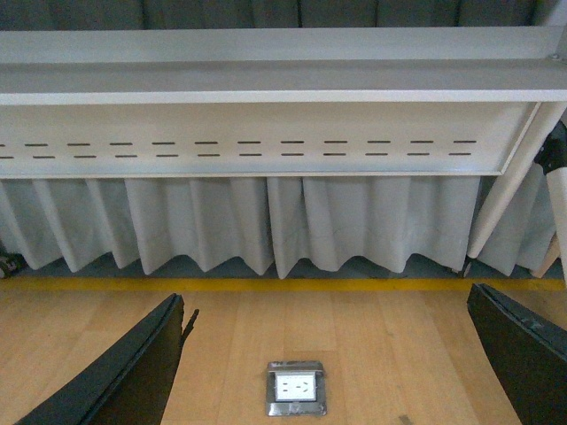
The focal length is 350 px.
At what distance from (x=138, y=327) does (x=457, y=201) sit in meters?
0.887

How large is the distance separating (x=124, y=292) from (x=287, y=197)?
51.2cm

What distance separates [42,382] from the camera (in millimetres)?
735

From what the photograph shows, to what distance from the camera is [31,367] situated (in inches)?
30.24

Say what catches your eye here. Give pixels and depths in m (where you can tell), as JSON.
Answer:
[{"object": "white leg", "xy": [510, 187], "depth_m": 0.759}, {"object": "metal floor socket", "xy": [296, 388]}]

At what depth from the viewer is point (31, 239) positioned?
36.61 inches

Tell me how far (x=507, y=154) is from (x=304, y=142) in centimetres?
42.3

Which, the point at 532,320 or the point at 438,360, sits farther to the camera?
the point at 438,360

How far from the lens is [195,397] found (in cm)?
69.2

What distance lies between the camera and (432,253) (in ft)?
3.034

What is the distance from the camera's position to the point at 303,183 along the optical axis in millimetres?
838

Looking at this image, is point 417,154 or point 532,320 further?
point 417,154

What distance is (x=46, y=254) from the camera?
979mm

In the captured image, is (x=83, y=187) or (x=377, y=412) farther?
(x=83, y=187)

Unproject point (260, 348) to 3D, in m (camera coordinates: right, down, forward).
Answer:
(-0.052, 0.297, 0.793)

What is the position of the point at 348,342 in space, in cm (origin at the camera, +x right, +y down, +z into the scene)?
(14.8, 28.7, 80.4)

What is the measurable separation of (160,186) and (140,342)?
33.32 inches

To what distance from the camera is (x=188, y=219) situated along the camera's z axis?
91.8cm
